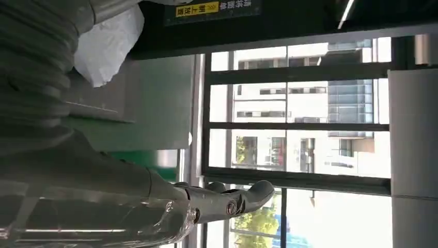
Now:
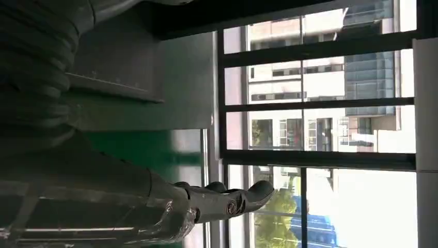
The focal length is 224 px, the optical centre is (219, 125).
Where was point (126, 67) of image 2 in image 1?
[93, 88]
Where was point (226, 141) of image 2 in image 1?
[208, 158]
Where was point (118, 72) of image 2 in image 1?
[83, 92]
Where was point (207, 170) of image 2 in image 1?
hidden
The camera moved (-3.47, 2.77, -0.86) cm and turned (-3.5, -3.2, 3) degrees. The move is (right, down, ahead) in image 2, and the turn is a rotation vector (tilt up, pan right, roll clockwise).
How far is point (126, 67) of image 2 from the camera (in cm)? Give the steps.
Same point in image 1: (93, 88)
Lens distortion: small
With the camera's turn undone = (93, 88) rotated by (3.5, 3.2, -3) degrees = (106, 81)
Shift in x = 106 - 126 = -20 px
Pixels from centre = 106 - 219 = -113 px
Depth = (focal length × move right - pixels from centre × move ahead) / shift = (224 × (-3.47) - (-113) × (-0.86)) / (-20) = (-777.28 - 97.18) / (-20) = -874.46 / (-20) = 43.7 cm
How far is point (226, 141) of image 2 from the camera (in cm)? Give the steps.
Same point in image 1: (208, 158)
Lens distortion: small
With the camera's turn undone = (208, 158) rotated by (3.5, 3.2, -3) degrees = (222, 144)
Shift in x = 222 - 226 = -4 px, too small to triangulate
Depth by eye ≈ 282.1 cm
